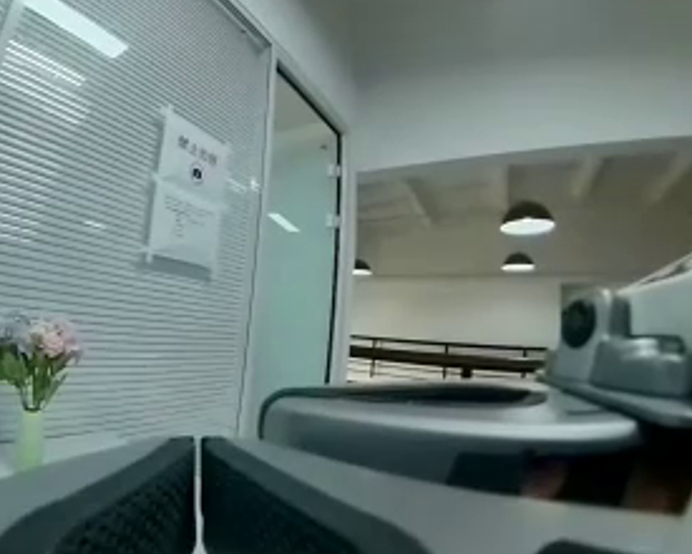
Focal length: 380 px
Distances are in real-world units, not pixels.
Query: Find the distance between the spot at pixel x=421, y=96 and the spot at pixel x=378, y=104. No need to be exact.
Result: 0.3 meters
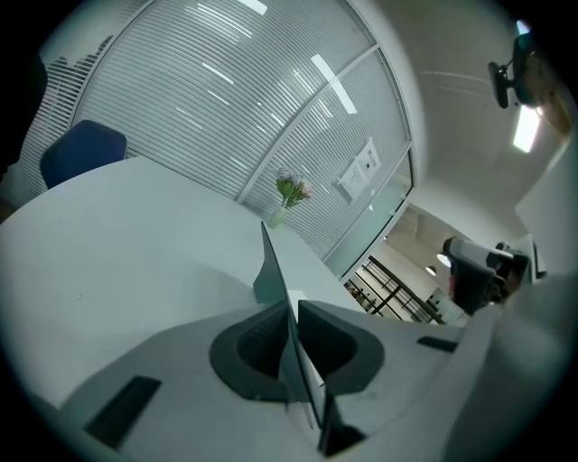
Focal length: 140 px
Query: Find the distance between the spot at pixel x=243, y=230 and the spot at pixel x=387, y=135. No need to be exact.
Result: 1.5 meters
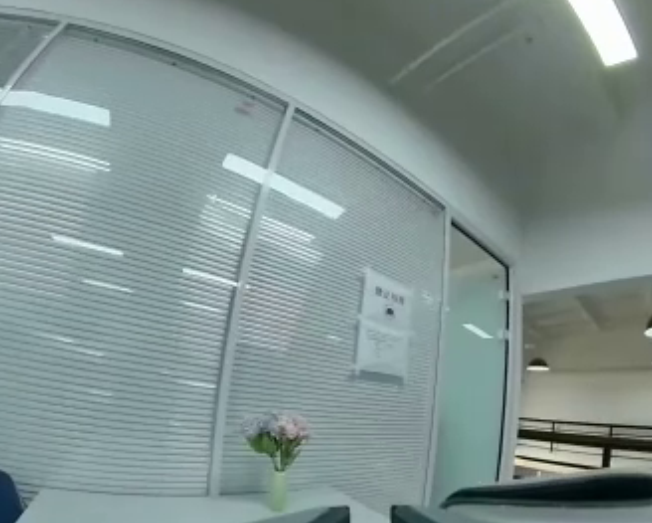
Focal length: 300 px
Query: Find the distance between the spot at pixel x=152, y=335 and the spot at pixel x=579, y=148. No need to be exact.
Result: 3.5 meters
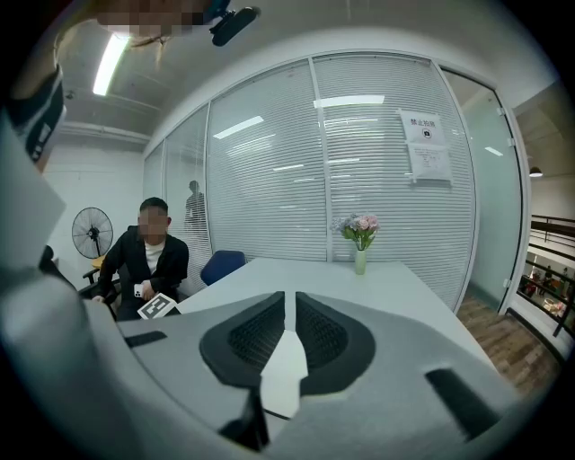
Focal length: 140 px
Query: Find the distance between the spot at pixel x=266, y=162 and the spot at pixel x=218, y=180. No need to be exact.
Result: 0.5 meters
